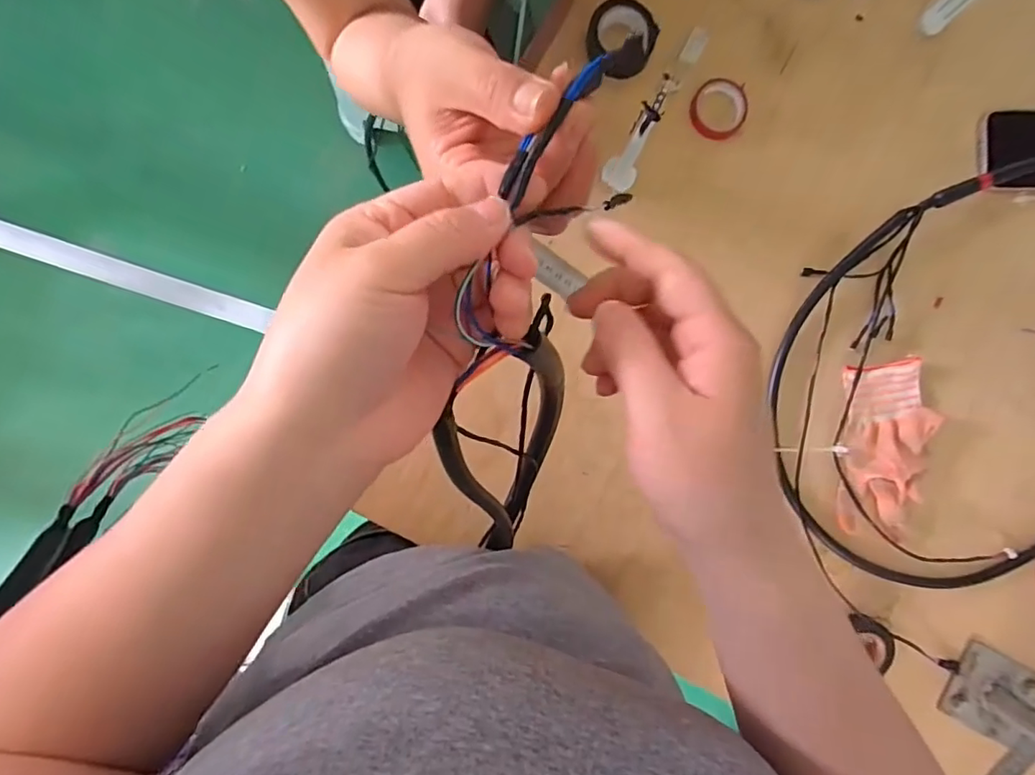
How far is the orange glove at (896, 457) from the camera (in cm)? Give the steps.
Opposite edges: (908, 357), (896, 538)
Actual size ≈ 16.8 cm
Size in pixels = √((908 - 896)² + (538 - 357)²) = 181 px
Focal length ≈ 560 px
Distance = focal length × actual size / size in pixels = 560 × 16.8 / 181 = 52.0 cm
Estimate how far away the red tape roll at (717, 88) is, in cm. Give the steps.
Opposite edges: (718, 77), (718, 141)
Actual size ≈ 5.7 cm
Size in pixels = 141 - 77 = 64 px
Distance = focal length × actual size / size in pixels = 560 × 5.7 / 64 = 49.9 cm
